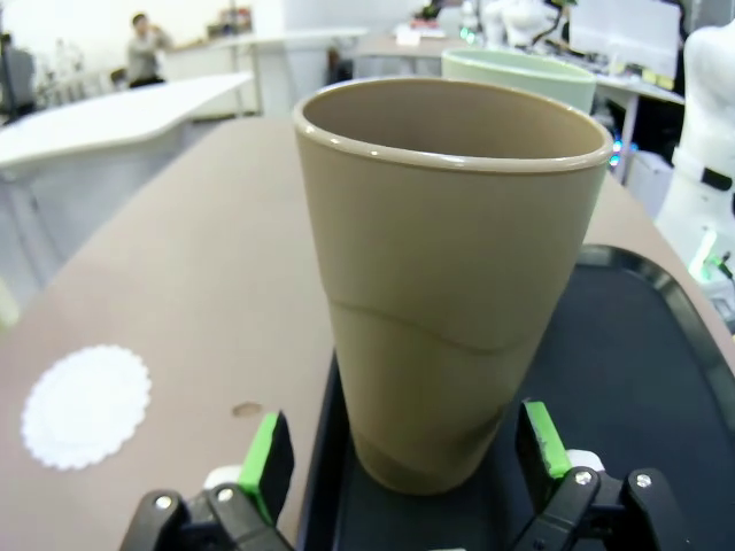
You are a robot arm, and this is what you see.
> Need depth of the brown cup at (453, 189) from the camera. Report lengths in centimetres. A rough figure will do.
About 7 centimetres
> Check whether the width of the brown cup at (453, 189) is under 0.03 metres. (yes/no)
No
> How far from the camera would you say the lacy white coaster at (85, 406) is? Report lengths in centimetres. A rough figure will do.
About 21 centimetres
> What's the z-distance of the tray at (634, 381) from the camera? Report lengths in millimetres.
About 219 millimetres
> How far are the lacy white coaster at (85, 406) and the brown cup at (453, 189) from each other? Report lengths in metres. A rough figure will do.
About 0.25 metres
